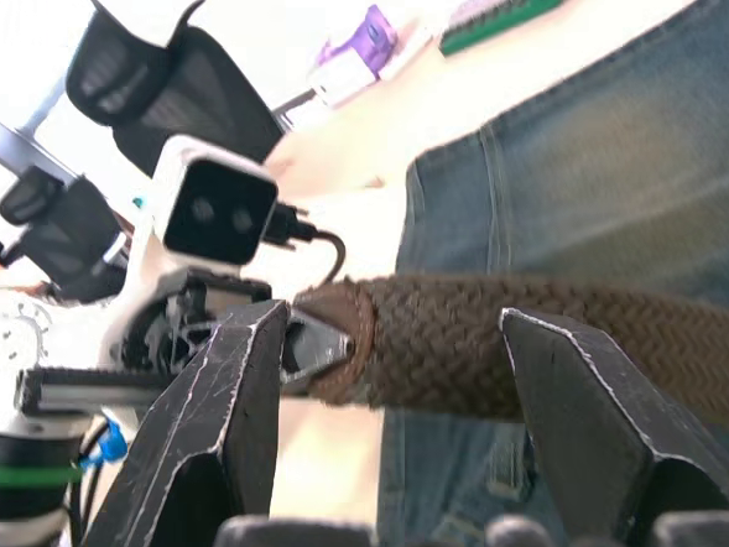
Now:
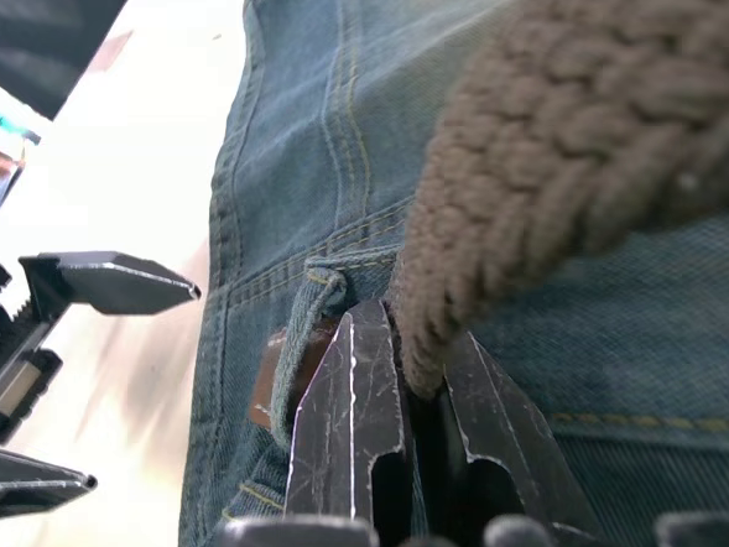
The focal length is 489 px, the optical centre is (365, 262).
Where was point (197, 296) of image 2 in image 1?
hidden
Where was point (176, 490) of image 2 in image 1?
hidden
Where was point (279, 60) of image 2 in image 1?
[438, 216]
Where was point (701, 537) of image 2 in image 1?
on the gripper
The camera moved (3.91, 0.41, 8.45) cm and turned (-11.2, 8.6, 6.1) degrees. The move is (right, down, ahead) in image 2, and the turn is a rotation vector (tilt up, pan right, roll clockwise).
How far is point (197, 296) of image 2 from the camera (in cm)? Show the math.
In image 1: hidden, so can't triangulate
Depth by eye ≈ 18.8 cm
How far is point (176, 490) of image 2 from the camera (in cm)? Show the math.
In image 1: hidden, so can't triangulate
Depth by eye ≈ 16.8 cm
